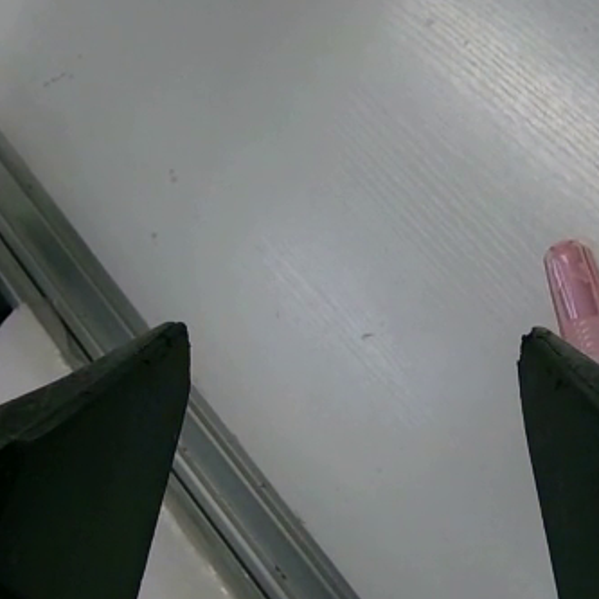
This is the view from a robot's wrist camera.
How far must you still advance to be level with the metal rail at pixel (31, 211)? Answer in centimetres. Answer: Around 26.0 centimeters to go.
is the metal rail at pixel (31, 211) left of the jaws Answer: Yes.
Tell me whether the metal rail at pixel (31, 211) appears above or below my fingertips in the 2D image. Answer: In the 2D image, the metal rail at pixel (31, 211) is above the fingertips.
